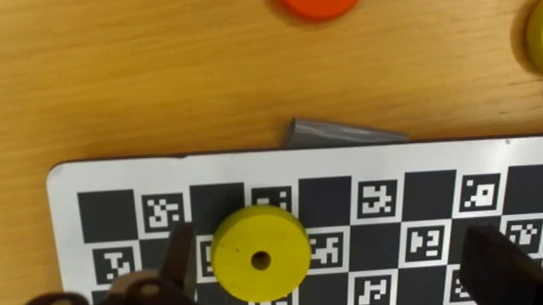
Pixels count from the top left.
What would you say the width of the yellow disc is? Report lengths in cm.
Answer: 3.7
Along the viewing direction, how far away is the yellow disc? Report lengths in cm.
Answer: 17.8
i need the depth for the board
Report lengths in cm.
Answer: 19.3
